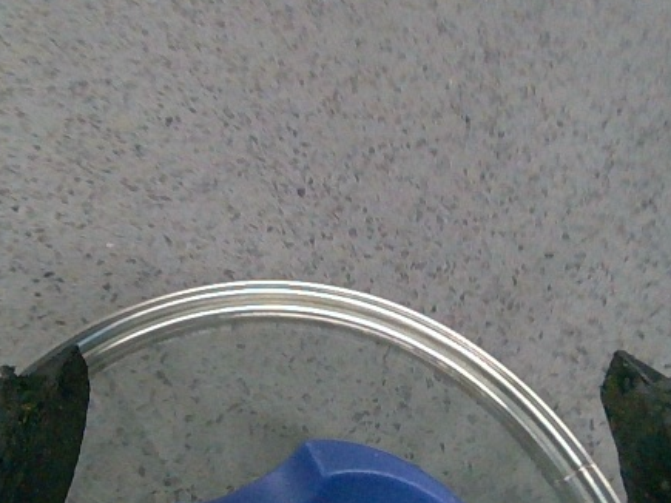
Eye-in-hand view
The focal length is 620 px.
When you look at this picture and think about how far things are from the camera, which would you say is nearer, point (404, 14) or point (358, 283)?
point (358, 283)
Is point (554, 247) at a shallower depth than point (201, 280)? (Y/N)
N
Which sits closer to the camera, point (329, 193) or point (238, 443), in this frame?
point (238, 443)
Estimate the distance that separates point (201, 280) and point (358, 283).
0.044 meters
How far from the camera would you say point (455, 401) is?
0.161 meters
